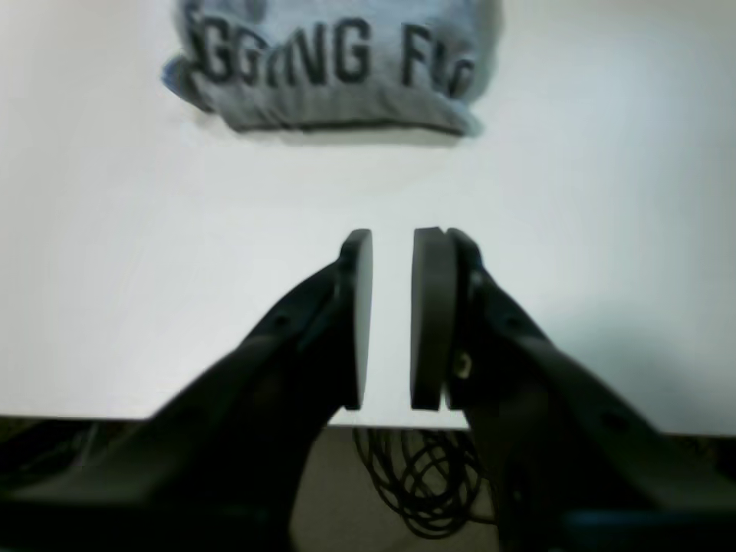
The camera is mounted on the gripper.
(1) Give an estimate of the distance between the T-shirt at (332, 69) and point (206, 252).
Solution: ~13.8 cm.
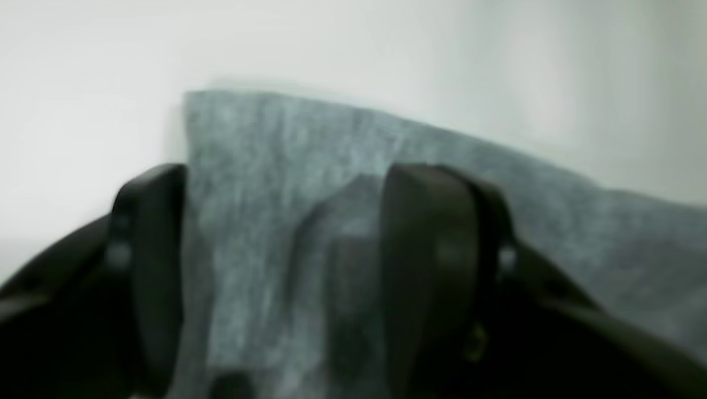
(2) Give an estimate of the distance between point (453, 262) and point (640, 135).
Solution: ~10.6 cm.
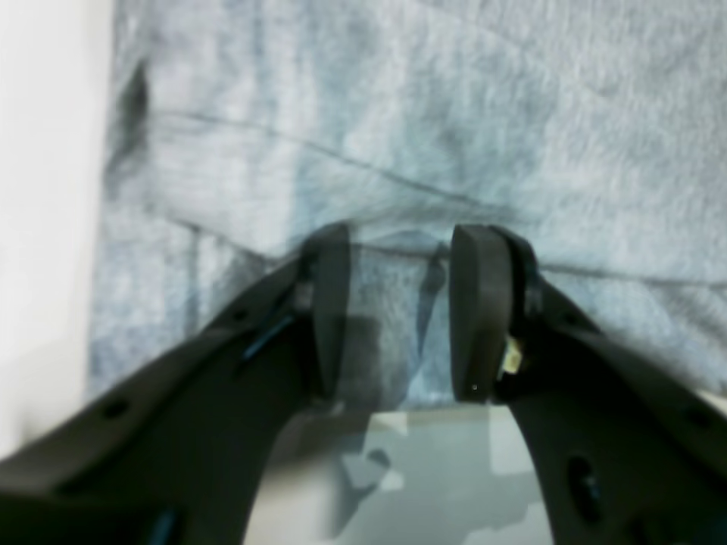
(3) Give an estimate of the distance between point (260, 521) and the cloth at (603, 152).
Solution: ~17.0 cm.
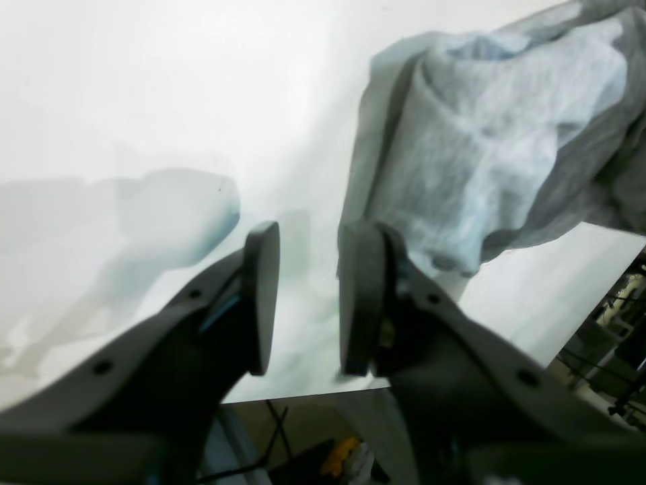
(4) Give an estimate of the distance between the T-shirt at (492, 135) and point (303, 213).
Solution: ~10.6 cm.
